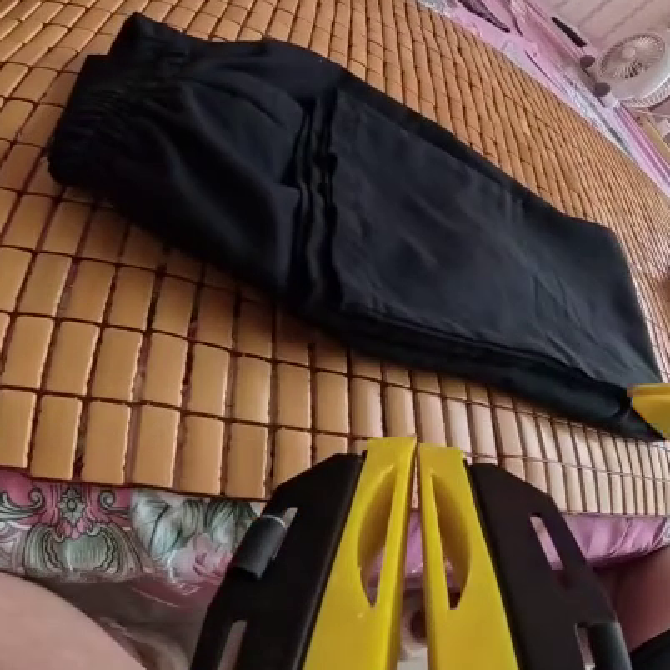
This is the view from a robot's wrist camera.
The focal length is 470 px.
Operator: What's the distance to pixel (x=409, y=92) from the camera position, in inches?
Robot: 20.4 in
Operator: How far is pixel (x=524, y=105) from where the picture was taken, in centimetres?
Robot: 69.4 cm
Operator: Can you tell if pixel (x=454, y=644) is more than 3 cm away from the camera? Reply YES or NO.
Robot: YES
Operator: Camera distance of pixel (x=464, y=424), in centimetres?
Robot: 30.7 cm
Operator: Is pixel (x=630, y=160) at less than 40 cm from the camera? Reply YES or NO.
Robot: NO
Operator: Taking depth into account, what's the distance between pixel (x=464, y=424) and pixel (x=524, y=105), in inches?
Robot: 24.6 in
